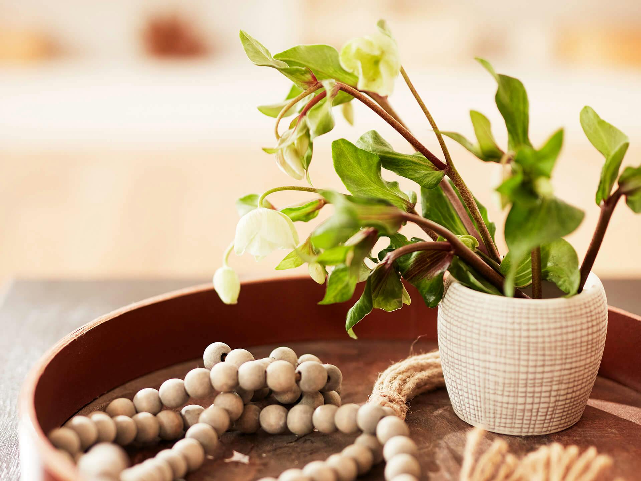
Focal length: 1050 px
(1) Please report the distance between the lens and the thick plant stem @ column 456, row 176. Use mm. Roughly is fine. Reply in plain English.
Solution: Looks like 683 millimetres.
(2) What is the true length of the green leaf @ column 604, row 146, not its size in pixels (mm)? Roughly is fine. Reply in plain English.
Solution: Looks like 55 millimetres.
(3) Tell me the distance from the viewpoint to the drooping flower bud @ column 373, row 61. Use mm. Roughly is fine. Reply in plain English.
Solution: It's roughly 622 millimetres from the lens.
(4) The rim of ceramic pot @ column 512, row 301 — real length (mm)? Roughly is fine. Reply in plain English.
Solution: My estimate is 92 millimetres.
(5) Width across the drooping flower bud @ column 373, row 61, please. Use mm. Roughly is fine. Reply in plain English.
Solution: Something like 36 millimetres.
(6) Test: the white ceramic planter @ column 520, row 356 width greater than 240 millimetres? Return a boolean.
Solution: false
